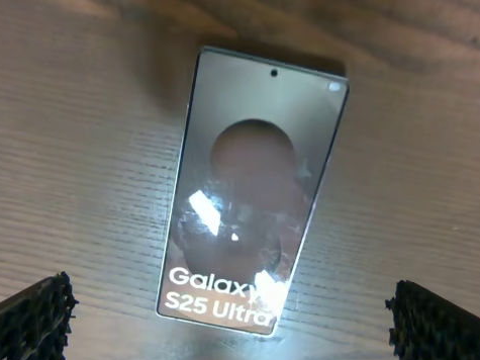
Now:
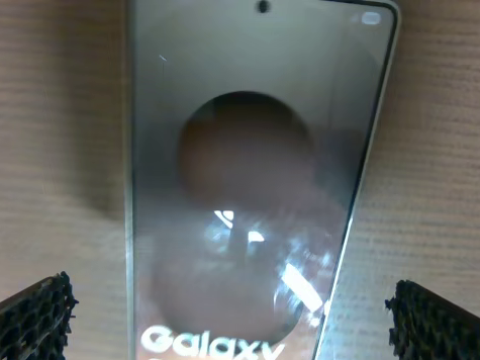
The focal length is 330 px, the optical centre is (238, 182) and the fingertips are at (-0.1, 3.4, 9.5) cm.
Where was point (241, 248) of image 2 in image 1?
[244, 217]
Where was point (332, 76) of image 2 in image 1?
[310, 116]
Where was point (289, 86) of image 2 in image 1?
[284, 118]
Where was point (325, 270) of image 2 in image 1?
[296, 236]
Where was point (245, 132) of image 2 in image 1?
[256, 144]
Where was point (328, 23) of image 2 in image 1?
[310, 87]
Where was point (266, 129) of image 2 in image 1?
[268, 144]
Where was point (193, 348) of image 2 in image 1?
[203, 284]
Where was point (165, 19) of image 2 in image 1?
[216, 74]
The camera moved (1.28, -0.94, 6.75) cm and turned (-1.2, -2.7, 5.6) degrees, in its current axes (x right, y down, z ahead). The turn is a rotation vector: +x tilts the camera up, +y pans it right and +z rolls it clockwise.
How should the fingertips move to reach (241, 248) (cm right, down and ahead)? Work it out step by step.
Match in image 1: (244, 217)
Lens distortion: small
With the camera's turn undone = (244, 217) rotated by (1.2, 2.7, -5.6) degrees = (263, 209)
Parallax in y = 209 - 248 = -39 px
Pixels from centre = 209 - 182 = 27 px
Depth = (focal length * move down - pixels from centre * move ahead) / parallax = (330 * (-0.94) - 27 * 6.75) / (-39) = (-310.2 - 182.25) / (-39) = -492.45 / (-39) = 12.6 cm
Right of the camera = (x - centre x) * depth / focal length = (241 - 238) * 12.6 / 330 = 0.1 cm
Down from the camera = (y - centre y) * depth / focal length = (248 - 182) * 12.6 / 330 = 2.5 cm
Offset = (right, down, depth) - fingertips = (0.1, 2.5, 12.6) - (-0.1, 3.4, 9.5) = (0.2, -0.9, 3.1) cm
Between the fingers? no
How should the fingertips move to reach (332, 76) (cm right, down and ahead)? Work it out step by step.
Match in image 1: (310, 116)
Lens distortion: small
With the camera's turn undone = (310, 116) rotated by (1.2, 2.7, -5.6) degrees = (320, 100)
Parallax in y = 100 - 76 = 24 px
Pixels from centre = 100 - 182 = -82 px
Depth = (focal length * move down - pixels from centre * move ahead) / parallax = (330 * (-0.94) - (-82) * 6.75) / 24 = (-310.2 - (-553.5)) / 24 = 243.3 / 24 = 10.1 cm
Right of the camera = (x - centre x) * depth / focal length = (332 - 238) * 10.1 / 330 = 2.9 cm
Down from the camera = (y - centre y) * depth / focal length = (76 - 182) * 10.1 / 330 = -3.2 cm
Offset = (right, down, depth) - fingertips = (2.9, -3.2, 10.1) - (-0.1, 3.4, 9.5) = (3.0, -6.6, 0.6) cm
Between the fingers? no
